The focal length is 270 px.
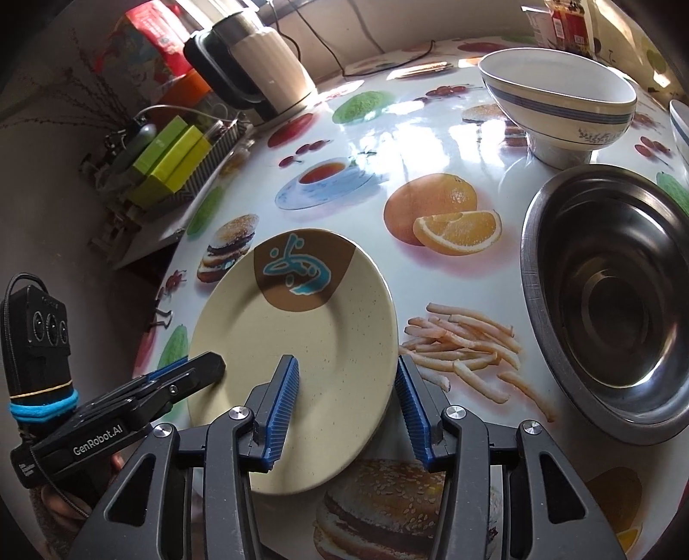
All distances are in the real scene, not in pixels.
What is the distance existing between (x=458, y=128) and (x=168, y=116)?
2.004 ft

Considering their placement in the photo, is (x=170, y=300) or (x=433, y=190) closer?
(x=433, y=190)

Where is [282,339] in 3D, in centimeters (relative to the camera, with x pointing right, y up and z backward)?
(-3.4, -2.6, -14.3)

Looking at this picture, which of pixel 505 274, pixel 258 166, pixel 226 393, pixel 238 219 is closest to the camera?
pixel 505 274

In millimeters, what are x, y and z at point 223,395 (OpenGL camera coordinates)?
(-77, -66, -147)

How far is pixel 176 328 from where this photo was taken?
9.81 inches

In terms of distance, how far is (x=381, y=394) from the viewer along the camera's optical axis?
0.093 meters

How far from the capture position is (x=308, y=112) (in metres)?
0.350

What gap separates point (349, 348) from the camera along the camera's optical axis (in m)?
0.117

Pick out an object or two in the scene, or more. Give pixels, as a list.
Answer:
- electric kettle (254, 69)
- white blue-banded bowl (560, 104)
- steel bowl (612, 297)

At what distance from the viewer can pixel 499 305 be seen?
4.56 inches

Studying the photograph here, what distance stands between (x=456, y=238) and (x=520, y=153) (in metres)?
0.097

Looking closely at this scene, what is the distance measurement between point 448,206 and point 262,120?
1.298 ft

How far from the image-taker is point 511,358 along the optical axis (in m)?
0.102

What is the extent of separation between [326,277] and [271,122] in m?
0.398

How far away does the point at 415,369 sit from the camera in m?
0.100

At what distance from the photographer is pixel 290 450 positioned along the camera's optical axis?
0.105 metres

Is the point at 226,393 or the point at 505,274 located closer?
the point at 505,274
